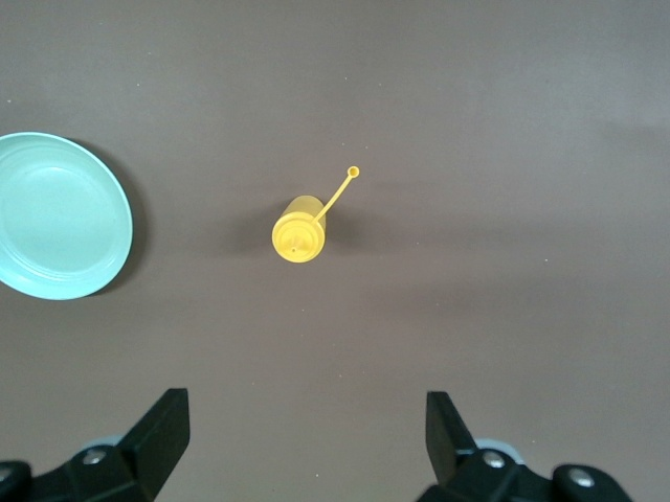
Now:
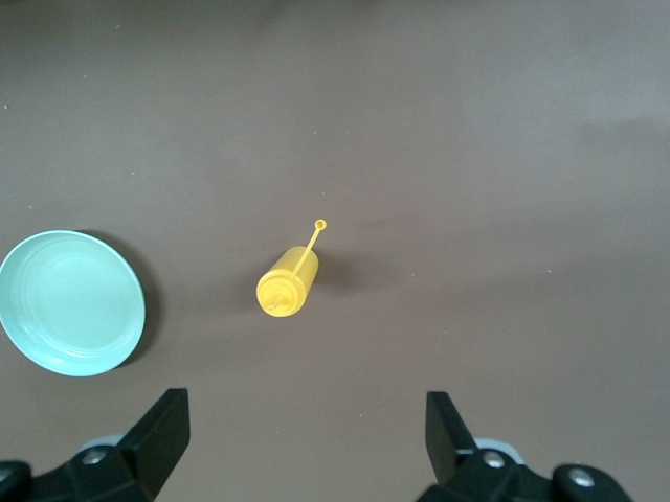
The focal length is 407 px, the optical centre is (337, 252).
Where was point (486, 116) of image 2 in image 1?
[520, 95]
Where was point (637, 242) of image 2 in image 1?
[630, 244]
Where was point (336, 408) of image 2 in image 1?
[317, 365]
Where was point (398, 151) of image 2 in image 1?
[427, 114]
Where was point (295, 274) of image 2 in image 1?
[317, 220]
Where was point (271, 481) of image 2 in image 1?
[238, 430]
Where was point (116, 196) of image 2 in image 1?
[115, 107]
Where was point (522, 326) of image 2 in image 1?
[511, 309]
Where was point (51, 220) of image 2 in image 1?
[33, 121]
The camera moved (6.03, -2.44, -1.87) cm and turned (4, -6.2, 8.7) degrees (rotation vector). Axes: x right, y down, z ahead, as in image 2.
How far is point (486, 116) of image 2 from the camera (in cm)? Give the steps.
Same point in image 1: (520, 95)
Lens distortion: small
Corrected for the turn = (520, 95) rotated by (-4, 6.2, -8.7) degrees = (545, 90)
Disparity in x = 545 - 486 = 59 px
Pixels from centre = 545 - 337 = 208 px
Depth = (focal length * move right - pixels from centre * move ahead) / disparity = (407 * 6.03 - 208 * (-1.87)) / 59 = (2454.21 - (-388.96)) / 59 = 2843.17 / 59 = 48.2 cm
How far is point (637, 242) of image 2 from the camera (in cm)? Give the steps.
Same point in image 1: (630, 244)
Lens distortion: small
Corrected for the turn = (630, 244) rotated by (-4, 6.2, -8.7) degrees = (699, 221)
Disparity in x = 699 - 637 = 62 px
Pixels from centre = 699 - 337 = 362 px
Depth = (focal length * move right - pixels from centre * move ahead) / disparity = (407 * 6.03 - 362 * (-1.87)) / 62 = (2454.21 - (-676.94)) / 62 = 3131.15 / 62 = 50.5 cm
